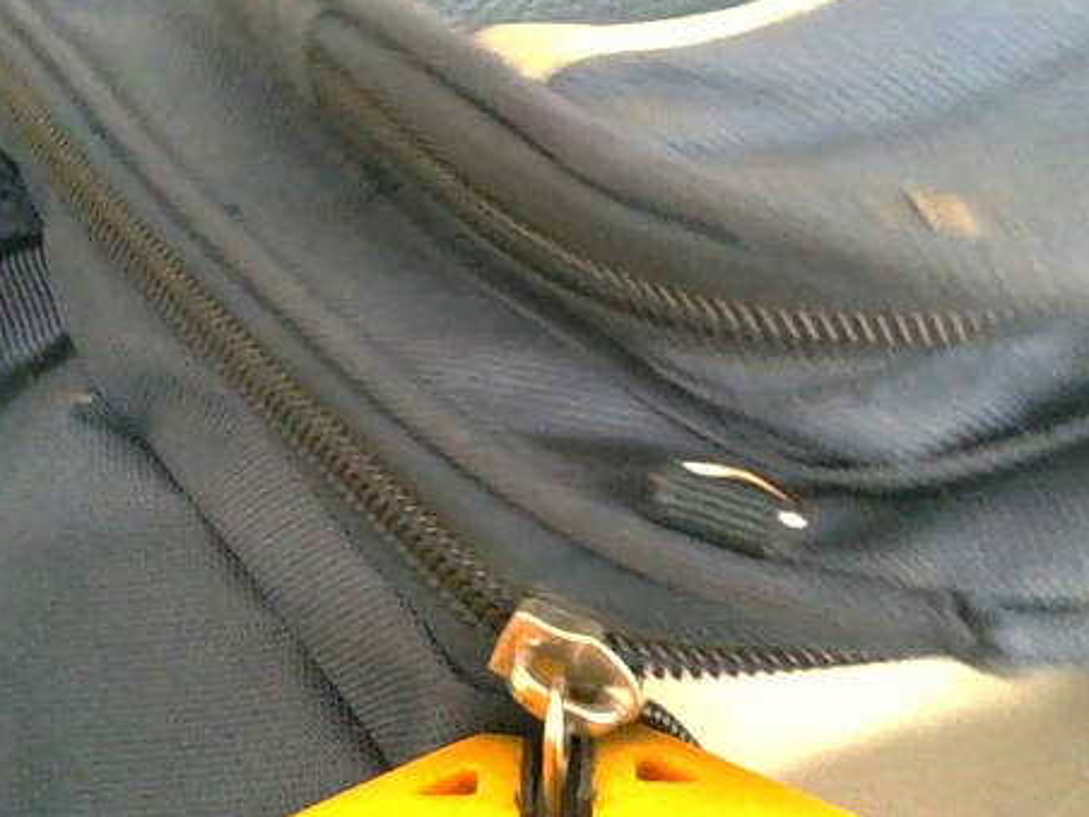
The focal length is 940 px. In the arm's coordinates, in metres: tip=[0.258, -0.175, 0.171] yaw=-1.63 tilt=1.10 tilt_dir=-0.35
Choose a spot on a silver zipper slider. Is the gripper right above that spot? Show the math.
Silver zipper slider: pixel (555, 656)
Going straight down, the gripper lands at: (550, 770)
Offset right in the picture ≈ -0.007 m
Offset up in the picture ≈ 0.007 m
Picture right, in the arm's axes = (cos(yaw), sin(yaw)) = (cos(-1.63), sin(-1.63)) = (-0.059, -0.998)
Picture up, in the arm's axes = (-sin(yaw), cos(yaw)) = (0.998, -0.059)
Move = offset right × picture right + offset up × picture up = -0.007 × (-0.059, -0.998) + 0.007 × (0.998, -0.059) = (0.007, 0.007) m
Target = tip + move = (0.258, -0.175) + (0.007, 0.007) = (0.265, -0.168) m
Distance to move = √(0.007² + 0.007²) = 0.010 m
Lined up (within 0.02 m)? 0.010 < 0.02, so yes
